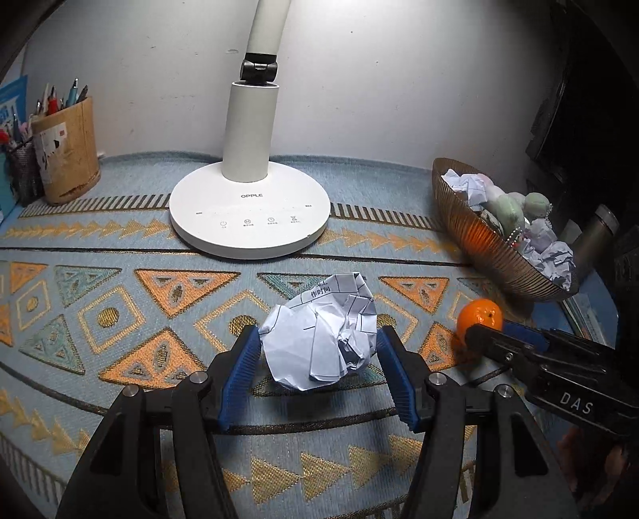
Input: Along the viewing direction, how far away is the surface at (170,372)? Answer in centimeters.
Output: 11.3 cm
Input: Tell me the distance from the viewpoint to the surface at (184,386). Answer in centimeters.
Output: 6.7 cm
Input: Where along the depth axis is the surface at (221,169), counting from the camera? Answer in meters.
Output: 0.241 m
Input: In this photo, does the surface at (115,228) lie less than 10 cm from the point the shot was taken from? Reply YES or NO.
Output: NO
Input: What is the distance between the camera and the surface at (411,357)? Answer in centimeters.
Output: 8.7 cm
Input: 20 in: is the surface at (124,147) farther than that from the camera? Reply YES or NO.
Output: NO
